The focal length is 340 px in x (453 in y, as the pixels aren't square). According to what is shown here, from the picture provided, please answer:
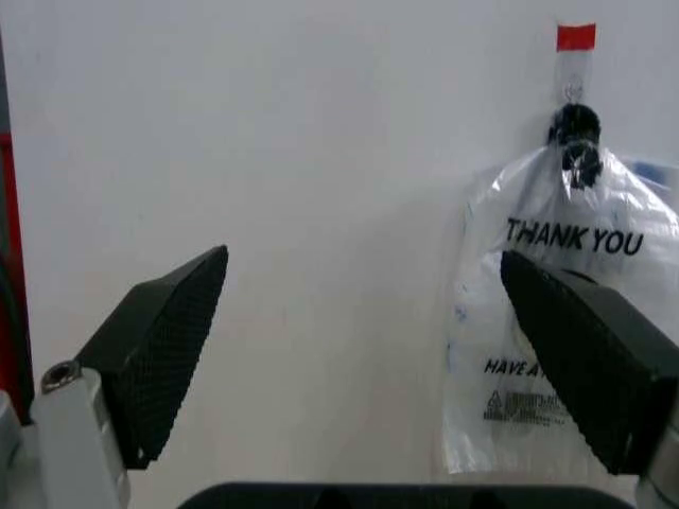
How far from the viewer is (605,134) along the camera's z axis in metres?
0.475

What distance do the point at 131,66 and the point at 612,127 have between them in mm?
671

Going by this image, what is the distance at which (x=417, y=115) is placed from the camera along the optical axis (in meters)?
0.474

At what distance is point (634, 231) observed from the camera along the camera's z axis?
439 mm

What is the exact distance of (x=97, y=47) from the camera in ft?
1.527

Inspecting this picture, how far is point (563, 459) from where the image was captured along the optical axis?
51.4cm

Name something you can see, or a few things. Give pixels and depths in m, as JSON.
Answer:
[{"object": "bag", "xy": [490, 308], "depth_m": 0.452}]

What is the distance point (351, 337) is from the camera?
0.512 m

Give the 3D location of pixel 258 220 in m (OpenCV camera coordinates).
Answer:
(-0.114, -0.040, 0.492)

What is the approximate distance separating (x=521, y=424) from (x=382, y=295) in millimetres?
241

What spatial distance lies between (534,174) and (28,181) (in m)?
0.711

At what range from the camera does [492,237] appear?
458 mm

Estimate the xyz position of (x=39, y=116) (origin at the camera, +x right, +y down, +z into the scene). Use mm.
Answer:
(-420, -149, 478)

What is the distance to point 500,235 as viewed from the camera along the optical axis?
1.508ft

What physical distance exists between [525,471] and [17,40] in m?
0.855
